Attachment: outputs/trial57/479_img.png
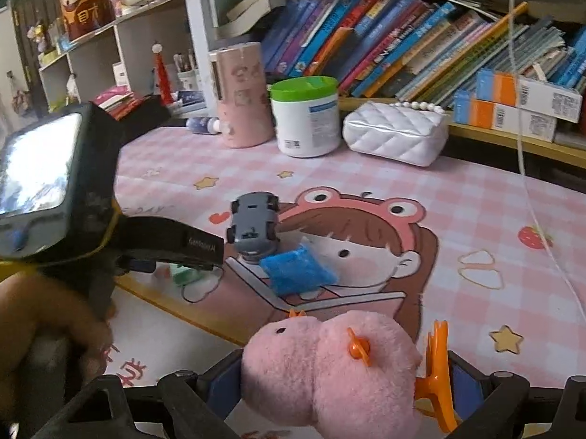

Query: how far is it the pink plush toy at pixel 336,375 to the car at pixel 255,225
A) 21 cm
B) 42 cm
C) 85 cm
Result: A
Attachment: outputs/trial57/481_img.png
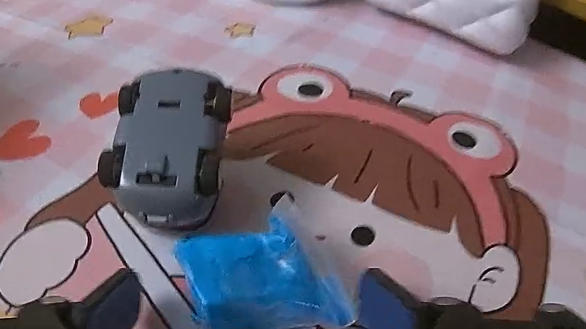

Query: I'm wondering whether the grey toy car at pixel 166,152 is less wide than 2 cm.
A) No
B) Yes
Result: A
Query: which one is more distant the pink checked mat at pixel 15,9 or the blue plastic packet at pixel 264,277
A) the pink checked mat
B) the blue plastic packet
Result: A
